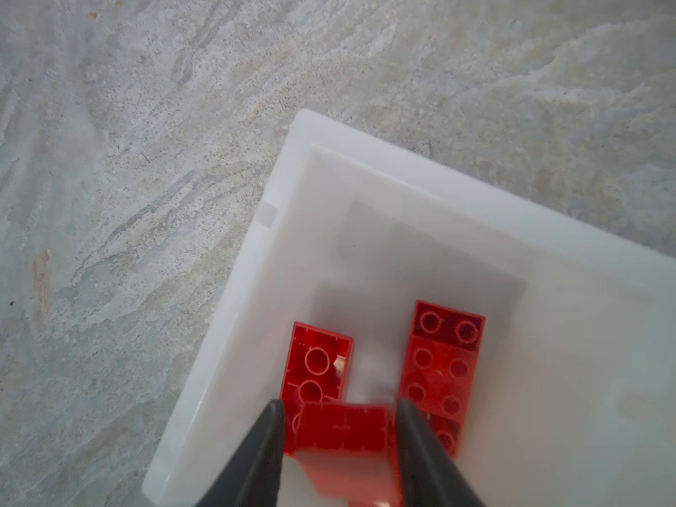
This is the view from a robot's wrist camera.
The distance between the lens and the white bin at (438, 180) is 8.3 cm.
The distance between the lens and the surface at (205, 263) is 19.3 cm.
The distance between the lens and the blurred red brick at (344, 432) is 9.2 cm.
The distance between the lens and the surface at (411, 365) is 13.7 cm.
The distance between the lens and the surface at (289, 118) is 18.1 cm.
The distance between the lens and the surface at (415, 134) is 16.1 cm.
